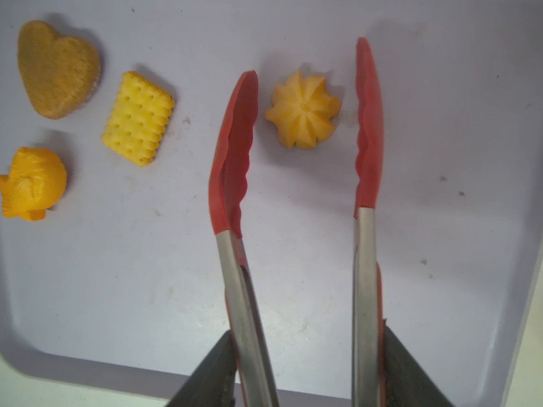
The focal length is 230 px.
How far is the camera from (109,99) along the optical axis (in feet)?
0.553

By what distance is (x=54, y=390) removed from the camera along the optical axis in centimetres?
20.7

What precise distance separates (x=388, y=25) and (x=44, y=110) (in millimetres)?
223

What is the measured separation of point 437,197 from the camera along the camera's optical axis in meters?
0.143

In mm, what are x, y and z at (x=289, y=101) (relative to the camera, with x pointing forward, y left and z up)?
(136, -12, 56)

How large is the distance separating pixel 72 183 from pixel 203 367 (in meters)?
0.178

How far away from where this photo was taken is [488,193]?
138 millimetres

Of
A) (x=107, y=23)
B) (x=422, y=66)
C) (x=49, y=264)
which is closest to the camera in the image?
(x=422, y=66)

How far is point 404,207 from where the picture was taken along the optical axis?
147 millimetres

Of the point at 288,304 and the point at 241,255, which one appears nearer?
the point at 241,255

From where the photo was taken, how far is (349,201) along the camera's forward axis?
0.496 ft

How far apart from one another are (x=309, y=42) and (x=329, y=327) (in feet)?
0.595

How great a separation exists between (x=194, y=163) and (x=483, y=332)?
0.759ft

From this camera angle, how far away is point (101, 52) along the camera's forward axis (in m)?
0.166

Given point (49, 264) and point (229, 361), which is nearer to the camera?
point (229, 361)

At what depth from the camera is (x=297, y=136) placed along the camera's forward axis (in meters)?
0.140

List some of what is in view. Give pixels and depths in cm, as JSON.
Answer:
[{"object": "star", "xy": [301, 114], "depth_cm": 13.5}, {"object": "square", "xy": [138, 117], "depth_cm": 15.5}, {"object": "heart", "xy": [57, 68], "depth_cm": 15.4}, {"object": "tray", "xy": [127, 282], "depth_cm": 18.4}, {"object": "fish", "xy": [32, 183], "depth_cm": 15.7}]

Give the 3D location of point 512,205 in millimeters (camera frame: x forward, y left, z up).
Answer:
(136, -154, -1)
